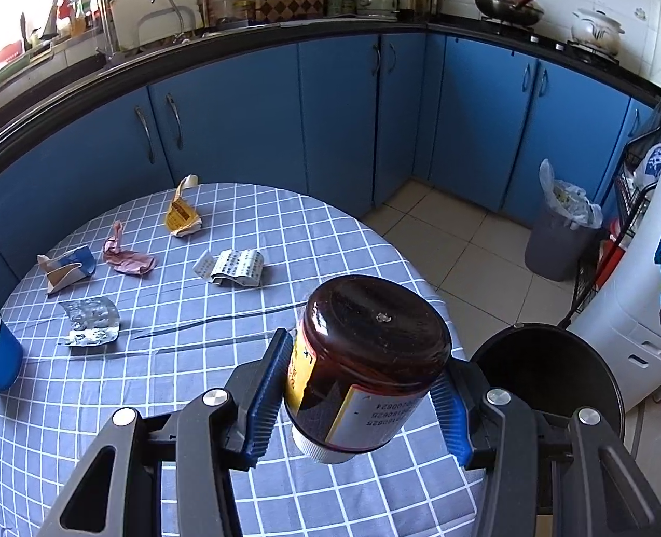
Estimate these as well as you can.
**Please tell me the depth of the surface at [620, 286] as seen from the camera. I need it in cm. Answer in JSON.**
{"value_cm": 51.3}

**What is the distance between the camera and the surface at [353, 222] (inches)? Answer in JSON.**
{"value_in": 13.7}

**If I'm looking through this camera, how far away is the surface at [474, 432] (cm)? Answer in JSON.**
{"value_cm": 6.6}

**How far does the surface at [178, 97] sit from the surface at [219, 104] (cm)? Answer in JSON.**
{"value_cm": 9.8}

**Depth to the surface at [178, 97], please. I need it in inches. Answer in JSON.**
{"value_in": 19.2}

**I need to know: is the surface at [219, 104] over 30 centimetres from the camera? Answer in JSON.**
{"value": true}

